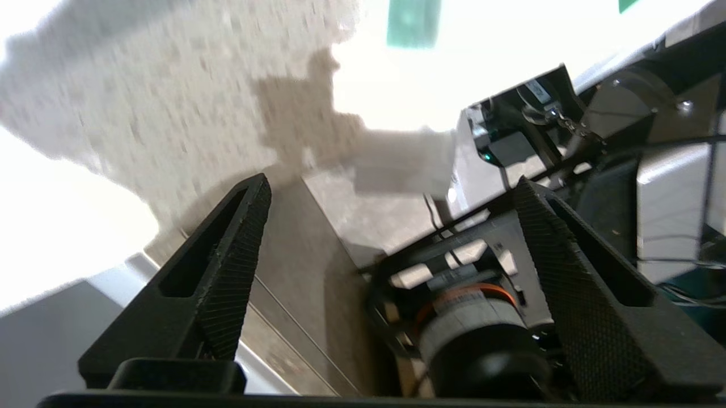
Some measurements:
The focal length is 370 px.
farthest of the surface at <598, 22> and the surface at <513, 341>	The surface at <513, 341>
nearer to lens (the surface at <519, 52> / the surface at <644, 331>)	The surface at <644, 331>
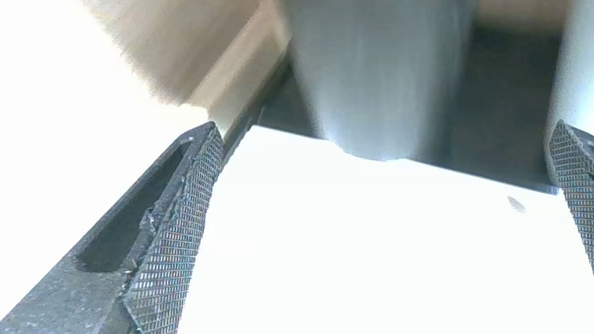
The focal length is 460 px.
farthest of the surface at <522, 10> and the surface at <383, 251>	The surface at <522, 10>
